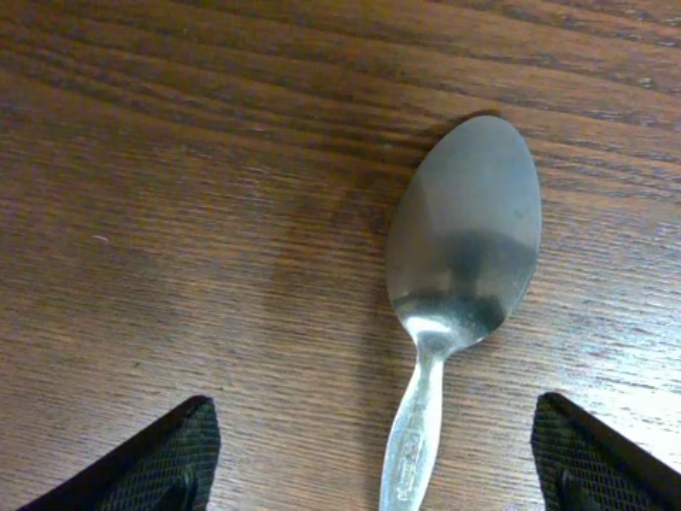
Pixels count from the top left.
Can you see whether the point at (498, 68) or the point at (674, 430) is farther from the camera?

point at (674, 430)

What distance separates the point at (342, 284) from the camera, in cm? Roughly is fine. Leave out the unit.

10

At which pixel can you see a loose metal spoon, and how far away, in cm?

(463, 270), 9 centimetres

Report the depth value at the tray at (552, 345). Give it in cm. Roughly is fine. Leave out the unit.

no tray in view

